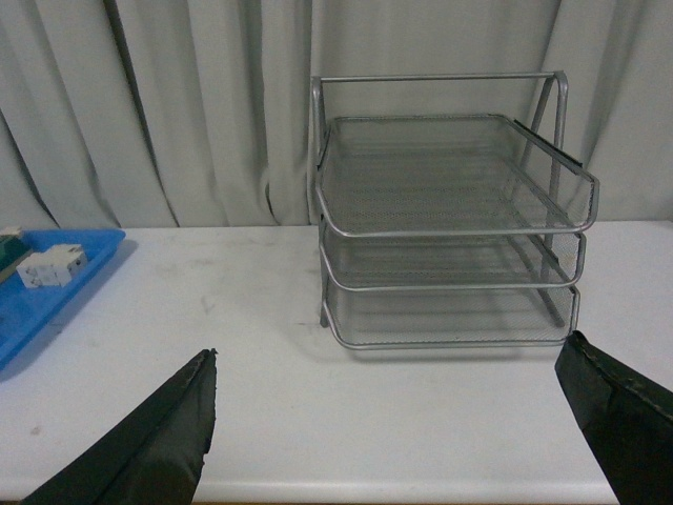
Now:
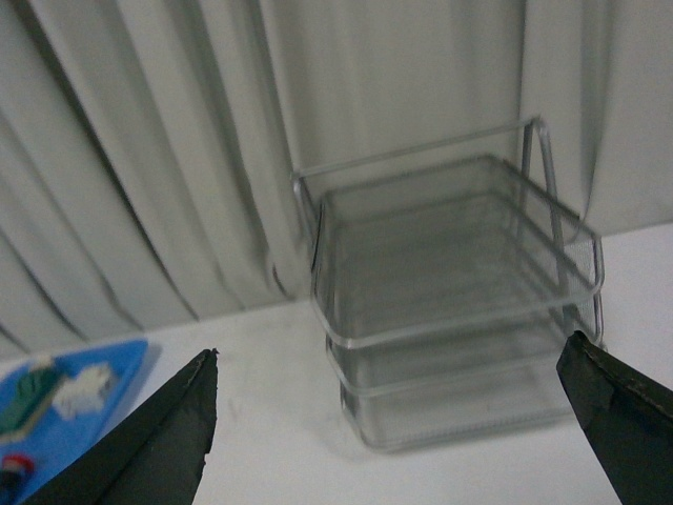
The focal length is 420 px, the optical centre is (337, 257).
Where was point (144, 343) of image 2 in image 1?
[120, 236]
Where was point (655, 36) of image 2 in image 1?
out of view
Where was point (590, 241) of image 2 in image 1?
[589, 184]
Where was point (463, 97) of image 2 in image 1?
[489, 48]
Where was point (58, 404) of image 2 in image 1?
[23, 270]
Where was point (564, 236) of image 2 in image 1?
[561, 186]
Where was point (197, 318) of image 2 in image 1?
[178, 224]
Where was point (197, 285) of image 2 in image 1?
[186, 188]
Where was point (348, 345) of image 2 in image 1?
[344, 234]
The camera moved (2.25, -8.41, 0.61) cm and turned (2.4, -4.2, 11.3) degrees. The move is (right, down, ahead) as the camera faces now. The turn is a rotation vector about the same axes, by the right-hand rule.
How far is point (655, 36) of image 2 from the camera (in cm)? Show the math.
Same point in image 1: out of view, so can't triangulate
Estimated depth ≈ 49.1 cm
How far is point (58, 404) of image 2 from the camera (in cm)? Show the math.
Same point in image 1: (23, 270)
Lens distortion: small
Corrected for the turn = (23, 270) rotated by (-2.4, 4.2, -11.3) degrees = (77, 342)
Disparity in y = 342 - 404 = -62 px
Pixels from centre = 342 - 257 = 85 px
Depth = (focal length * move down - pixels from centre * move ahead) / disparity = (420 * (-8.41) - 85 * 0.61) / (-62) = (-3532.2 - 51.85) / (-62) = -3584.05 / (-62) = 57.8 cm
